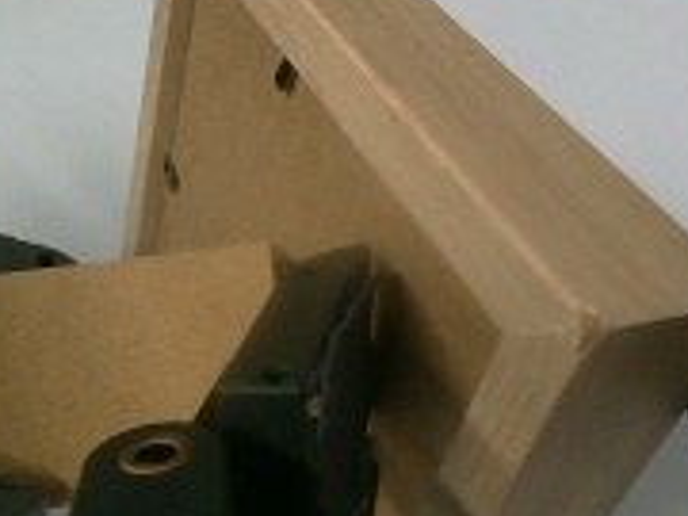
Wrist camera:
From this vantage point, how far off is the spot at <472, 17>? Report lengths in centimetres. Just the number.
27.3
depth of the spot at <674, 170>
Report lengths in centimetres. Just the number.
20.9
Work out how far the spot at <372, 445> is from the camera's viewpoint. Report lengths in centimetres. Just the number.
10.4
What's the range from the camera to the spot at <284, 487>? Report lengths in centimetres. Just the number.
7.1
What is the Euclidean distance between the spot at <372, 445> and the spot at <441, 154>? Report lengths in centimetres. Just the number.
4.1
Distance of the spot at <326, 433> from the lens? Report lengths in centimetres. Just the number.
7.4
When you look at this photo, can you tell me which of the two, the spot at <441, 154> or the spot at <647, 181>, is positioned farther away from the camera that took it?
spot at <647, 181>
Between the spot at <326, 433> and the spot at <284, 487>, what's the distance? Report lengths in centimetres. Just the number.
0.6
